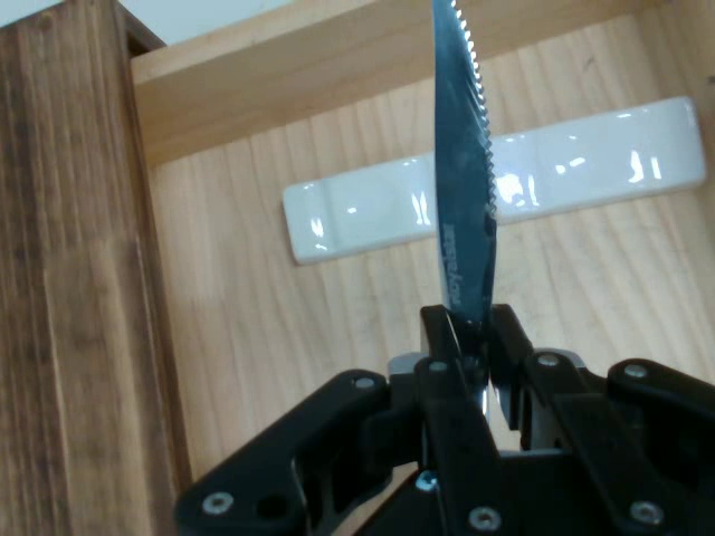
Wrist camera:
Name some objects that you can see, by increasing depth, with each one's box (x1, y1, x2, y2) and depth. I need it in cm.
white ceramic tray: [284, 97, 706, 264]; 33.9 cm
wooden drawer: [125, 0, 715, 495]; 38.6 cm

